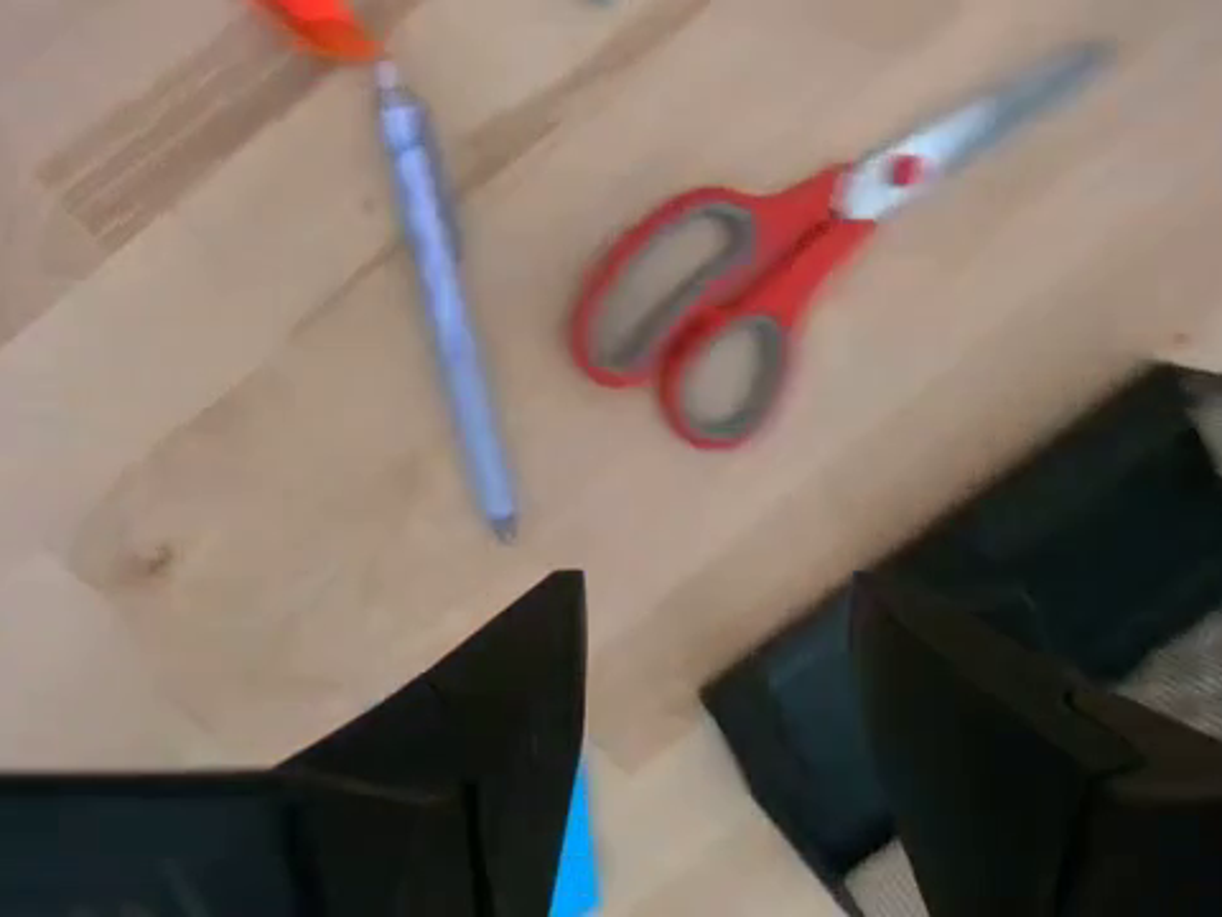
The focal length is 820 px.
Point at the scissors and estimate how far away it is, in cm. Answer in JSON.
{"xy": [706, 334], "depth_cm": 25.6}
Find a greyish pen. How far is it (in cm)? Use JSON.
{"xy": [406, 118], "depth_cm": 22.8}
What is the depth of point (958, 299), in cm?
27.8
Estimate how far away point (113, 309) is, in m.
0.233
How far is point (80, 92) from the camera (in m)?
0.218
